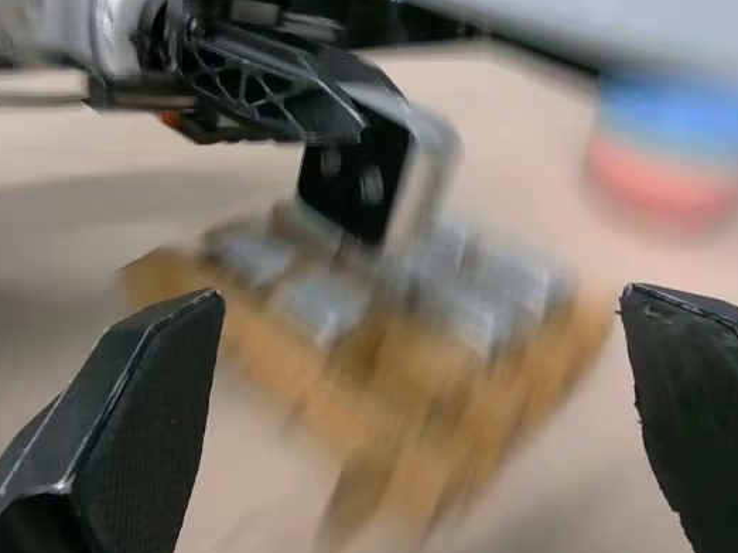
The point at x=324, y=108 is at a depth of 6.0 in.
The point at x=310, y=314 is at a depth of 9.2 in.
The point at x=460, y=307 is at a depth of 9.6 in.
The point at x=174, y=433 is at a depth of 3.1 in.
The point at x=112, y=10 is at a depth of 7.4 in.
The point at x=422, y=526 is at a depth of 8.0 in.
